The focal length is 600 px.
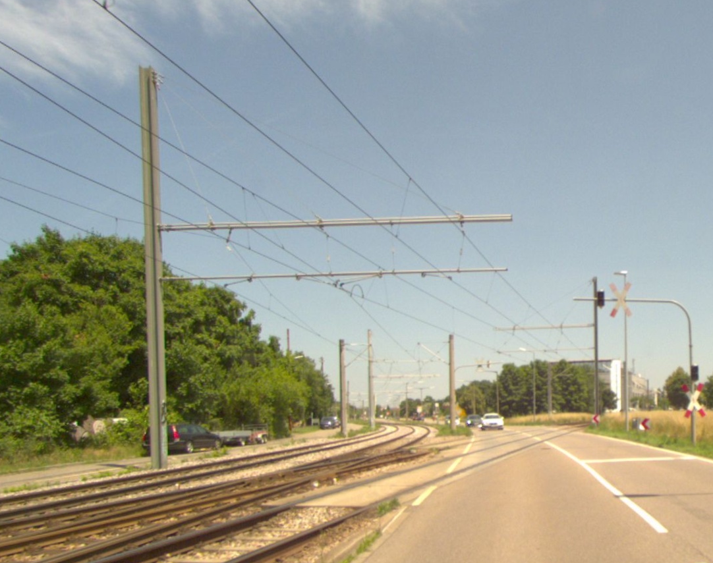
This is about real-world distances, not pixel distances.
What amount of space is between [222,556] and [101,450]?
25013mm

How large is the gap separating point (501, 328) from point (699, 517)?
119 feet

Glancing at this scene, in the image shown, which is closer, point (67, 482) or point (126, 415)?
point (67, 482)

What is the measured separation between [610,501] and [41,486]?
53.0ft

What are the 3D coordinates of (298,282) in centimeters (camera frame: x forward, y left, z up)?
(2027, 148, -9)

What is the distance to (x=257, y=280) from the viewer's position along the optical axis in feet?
68.3

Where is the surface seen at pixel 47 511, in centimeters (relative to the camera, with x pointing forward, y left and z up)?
(1363, 584, -465)

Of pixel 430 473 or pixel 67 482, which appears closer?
pixel 430 473

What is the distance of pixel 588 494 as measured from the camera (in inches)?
393

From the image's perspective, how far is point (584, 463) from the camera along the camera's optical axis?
15597mm

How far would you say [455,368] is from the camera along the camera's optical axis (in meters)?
45.6

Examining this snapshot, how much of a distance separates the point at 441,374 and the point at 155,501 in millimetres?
55700

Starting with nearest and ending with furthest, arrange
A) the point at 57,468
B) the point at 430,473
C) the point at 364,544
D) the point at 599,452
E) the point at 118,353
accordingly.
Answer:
the point at 364,544 < the point at 430,473 < the point at 599,452 < the point at 57,468 < the point at 118,353

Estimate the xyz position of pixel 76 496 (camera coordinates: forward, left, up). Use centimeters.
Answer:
(1526, 598, -490)

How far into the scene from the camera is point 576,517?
784cm

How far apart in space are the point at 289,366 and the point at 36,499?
46.7 metres

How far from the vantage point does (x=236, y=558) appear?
8.07 m

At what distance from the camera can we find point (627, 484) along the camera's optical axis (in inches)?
423

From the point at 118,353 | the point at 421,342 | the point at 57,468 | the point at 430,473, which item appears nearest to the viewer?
the point at 430,473

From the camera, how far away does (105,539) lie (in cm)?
961

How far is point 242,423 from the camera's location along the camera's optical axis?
4366 cm

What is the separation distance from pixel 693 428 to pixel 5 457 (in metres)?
26.3
